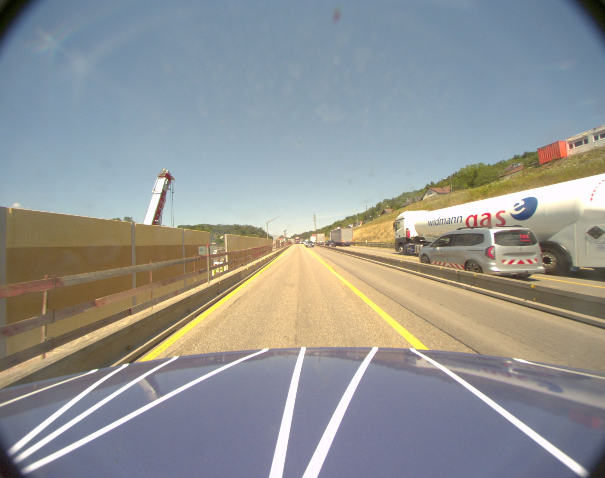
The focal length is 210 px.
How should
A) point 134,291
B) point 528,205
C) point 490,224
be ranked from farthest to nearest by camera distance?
point 134,291 > point 490,224 > point 528,205

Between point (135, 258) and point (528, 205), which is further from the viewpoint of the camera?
point (135, 258)

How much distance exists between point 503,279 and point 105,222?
15586mm

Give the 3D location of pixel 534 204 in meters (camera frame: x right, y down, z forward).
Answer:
(8.86, -1.41, 8.17)

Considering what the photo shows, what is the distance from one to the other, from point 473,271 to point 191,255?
59.4ft

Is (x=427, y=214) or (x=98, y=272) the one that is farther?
(x=427, y=214)

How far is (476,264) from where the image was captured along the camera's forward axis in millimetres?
7188

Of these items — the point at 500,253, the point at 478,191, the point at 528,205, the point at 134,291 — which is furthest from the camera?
the point at 478,191

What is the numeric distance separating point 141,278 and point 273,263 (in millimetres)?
11437

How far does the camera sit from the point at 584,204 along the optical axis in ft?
21.9

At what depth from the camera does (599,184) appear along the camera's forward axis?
661 cm

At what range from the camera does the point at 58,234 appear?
7.88 meters

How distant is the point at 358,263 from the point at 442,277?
22.8ft

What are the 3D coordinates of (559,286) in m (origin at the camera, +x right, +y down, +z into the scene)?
(7.62, 1.36, 6.33)

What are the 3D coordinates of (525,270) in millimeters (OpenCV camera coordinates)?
(6063, 803, 5805)

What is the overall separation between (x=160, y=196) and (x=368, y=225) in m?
62.8

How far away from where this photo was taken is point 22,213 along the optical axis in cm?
686

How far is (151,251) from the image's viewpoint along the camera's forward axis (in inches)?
502

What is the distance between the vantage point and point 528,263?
5826mm

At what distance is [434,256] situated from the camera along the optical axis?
9.23 m

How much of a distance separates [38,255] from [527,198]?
18.3 m

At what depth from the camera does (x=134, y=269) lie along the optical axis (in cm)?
1134

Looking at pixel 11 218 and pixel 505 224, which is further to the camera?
pixel 505 224
